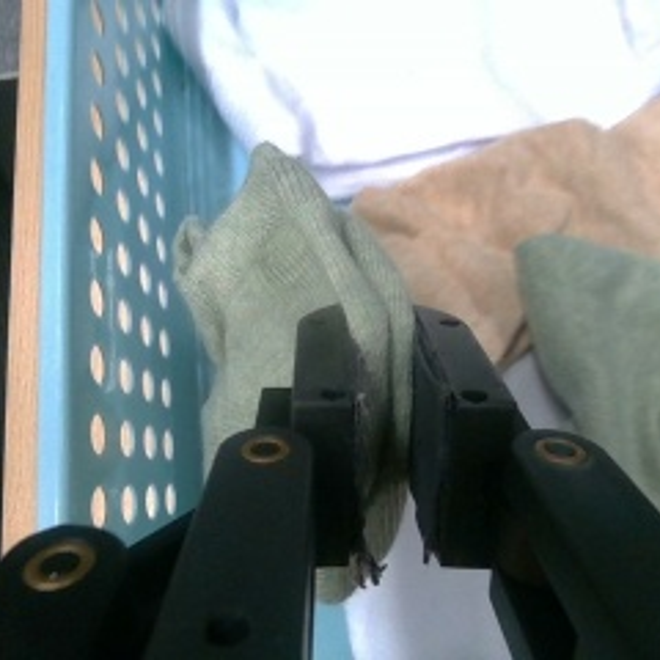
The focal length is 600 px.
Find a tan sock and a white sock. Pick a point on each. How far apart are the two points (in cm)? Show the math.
Tan sock: at (617, 180), depth ≈ 18.9 cm
White sock: at (424, 70), depth ≈ 20.8 cm
Gap across the image ≈ 7.2 cm
Depth gap = 20.8 − 18.9 = 1.9 cm
Distance = √(gap across the image² + depth gap²) = √(7.2² + 1.9²) = 7.4 cm
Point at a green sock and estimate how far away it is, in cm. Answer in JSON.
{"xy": [287, 262], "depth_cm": 11.7}
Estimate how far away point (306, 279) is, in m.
0.113
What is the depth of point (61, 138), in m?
0.126
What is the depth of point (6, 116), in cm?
26.6
